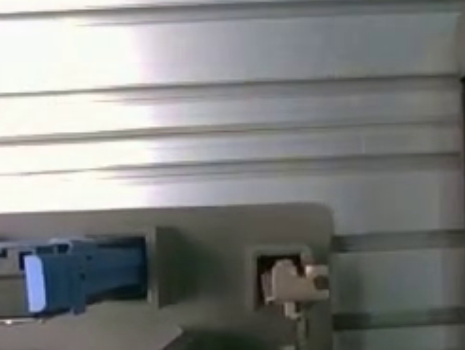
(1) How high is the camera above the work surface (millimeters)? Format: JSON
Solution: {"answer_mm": 375}
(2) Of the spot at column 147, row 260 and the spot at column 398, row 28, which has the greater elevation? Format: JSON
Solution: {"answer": "spot at column 147, row 260"}
